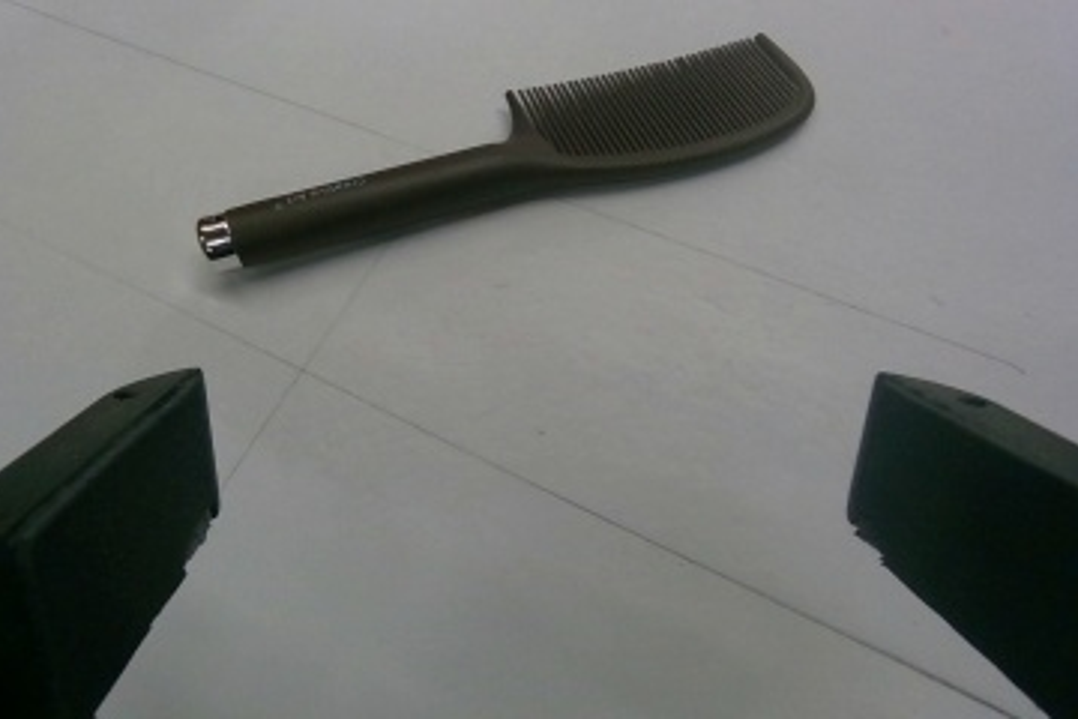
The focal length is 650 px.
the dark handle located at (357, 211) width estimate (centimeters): 2
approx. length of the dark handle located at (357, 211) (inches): 4
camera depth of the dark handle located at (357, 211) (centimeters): 21
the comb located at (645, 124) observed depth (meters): 0.22
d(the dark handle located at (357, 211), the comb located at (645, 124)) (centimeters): 10
